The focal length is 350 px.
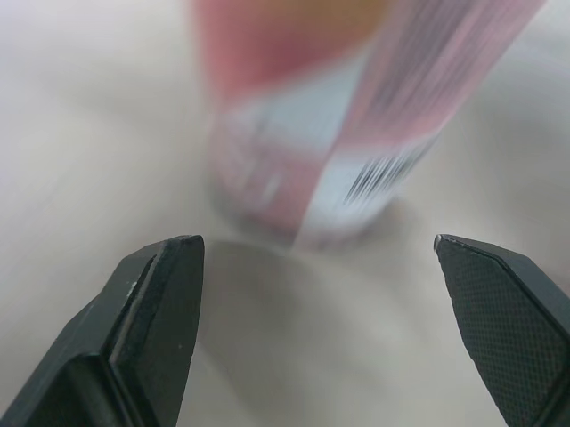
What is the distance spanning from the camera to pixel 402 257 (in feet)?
0.349

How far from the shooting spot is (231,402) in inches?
3.35

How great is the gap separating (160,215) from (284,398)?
2.44 inches

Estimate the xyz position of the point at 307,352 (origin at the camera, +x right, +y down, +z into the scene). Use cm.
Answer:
(0.6, 3.7, 9.4)

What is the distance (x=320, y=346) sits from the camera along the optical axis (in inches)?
3.73

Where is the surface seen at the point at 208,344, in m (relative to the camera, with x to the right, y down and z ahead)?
(-0.020, 0.034, 0.091)

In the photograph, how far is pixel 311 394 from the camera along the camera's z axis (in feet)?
0.290

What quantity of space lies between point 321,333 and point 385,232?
0.120 feet

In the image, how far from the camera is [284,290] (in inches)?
3.95

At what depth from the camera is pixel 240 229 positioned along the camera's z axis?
0.344 feet

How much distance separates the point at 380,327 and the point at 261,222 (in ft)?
0.150

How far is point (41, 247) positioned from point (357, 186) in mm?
90

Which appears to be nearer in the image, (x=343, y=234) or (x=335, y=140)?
(x=335, y=140)

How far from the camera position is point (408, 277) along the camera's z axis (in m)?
0.104

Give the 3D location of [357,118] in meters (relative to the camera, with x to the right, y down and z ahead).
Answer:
(0.014, -0.019, 0.068)

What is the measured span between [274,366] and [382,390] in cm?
2.8

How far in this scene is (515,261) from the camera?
73 millimetres

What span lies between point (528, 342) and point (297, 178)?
5.9 centimetres

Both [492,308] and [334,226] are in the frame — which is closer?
[492,308]

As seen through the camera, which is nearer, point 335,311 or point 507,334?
point 507,334

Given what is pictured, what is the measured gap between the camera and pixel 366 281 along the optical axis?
0.339 feet
